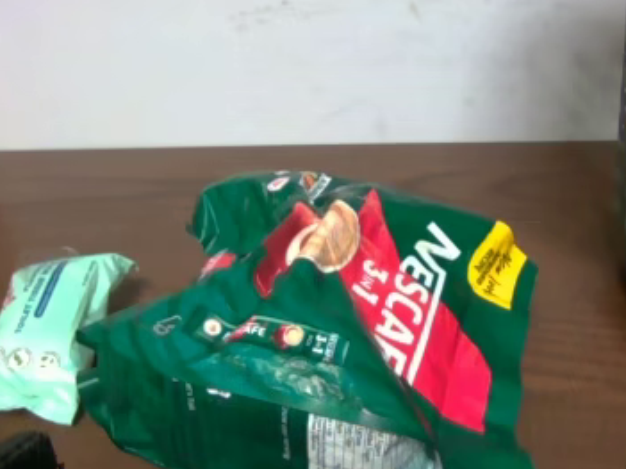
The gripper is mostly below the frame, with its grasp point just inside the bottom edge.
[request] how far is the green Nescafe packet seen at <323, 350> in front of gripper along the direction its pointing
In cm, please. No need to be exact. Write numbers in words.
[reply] thirteen centimetres
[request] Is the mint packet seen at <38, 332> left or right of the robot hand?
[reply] left
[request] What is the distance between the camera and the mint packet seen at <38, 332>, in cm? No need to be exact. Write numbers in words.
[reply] thirty-three centimetres
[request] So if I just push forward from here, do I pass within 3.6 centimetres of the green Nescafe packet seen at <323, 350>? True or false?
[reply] false
